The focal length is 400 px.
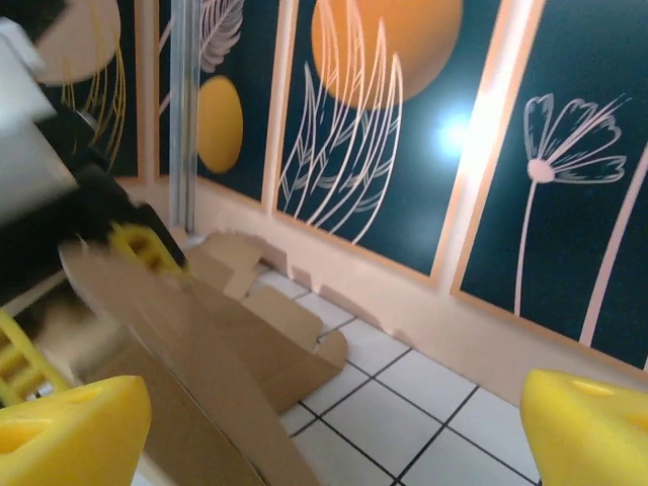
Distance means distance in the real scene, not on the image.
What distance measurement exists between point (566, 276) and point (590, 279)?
0.072ft

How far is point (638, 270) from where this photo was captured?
38.0cm

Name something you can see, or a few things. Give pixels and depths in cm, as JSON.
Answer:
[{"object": "cardboard", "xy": [254, 334], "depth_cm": 54.1}]

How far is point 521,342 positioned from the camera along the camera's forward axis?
18.35 inches

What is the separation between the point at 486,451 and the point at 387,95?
0.436 metres

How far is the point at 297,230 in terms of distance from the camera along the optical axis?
0.685 metres

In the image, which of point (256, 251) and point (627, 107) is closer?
point (627, 107)

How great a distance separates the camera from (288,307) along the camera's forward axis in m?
0.582

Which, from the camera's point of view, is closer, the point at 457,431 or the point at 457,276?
the point at 457,431

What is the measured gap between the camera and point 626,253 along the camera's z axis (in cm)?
38.4

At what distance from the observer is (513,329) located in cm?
47.0

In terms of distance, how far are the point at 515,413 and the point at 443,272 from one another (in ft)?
0.610

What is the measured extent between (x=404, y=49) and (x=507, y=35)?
125mm

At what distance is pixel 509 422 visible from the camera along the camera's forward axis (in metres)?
0.456

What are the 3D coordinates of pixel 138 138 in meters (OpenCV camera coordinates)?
(-0.363, -0.214, 0.779)

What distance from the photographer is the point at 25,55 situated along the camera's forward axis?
131mm

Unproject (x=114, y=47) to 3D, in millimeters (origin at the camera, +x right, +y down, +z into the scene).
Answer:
(-367, -352, 696)

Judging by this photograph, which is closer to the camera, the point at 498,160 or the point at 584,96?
the point at 584,96
